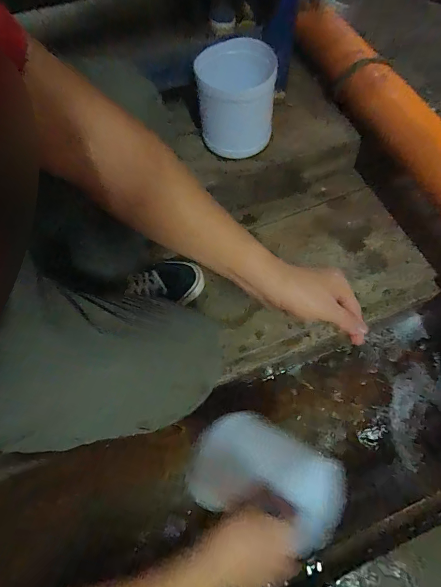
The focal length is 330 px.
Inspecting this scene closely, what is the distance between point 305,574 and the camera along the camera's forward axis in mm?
553

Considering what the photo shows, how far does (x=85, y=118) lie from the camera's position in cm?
27.4

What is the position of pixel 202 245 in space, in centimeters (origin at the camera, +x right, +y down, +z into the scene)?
(-1.8, -5.0, 33.8)

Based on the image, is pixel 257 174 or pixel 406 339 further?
pixel 406 339

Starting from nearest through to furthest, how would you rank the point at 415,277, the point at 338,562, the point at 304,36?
the point at 338,562
the point at 415,277
the point at 304,36

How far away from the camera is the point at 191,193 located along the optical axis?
0.317 meters

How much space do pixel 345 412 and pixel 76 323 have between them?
67.6 cm

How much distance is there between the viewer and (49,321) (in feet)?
1.210

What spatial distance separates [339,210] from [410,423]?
519mm

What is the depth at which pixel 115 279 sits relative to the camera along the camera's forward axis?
22.34 inches

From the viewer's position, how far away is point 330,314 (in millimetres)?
362

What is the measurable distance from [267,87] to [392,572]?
2.668 ft

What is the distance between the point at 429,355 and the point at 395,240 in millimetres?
321

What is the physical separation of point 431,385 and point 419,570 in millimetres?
404

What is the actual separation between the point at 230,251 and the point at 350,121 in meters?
0.630

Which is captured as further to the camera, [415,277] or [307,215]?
[307,215]

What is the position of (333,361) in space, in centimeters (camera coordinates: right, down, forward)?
(28.9, 16.8, 85.2)

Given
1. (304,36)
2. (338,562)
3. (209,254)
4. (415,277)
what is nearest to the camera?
(209,254)

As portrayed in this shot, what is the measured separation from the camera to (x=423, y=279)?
68.3 centimetres

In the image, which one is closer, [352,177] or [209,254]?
[209,254]

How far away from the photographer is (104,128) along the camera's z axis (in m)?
0.277

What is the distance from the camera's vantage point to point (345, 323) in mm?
370

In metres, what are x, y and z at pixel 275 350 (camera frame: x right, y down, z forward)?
(0.113, 0.111, 0.680)
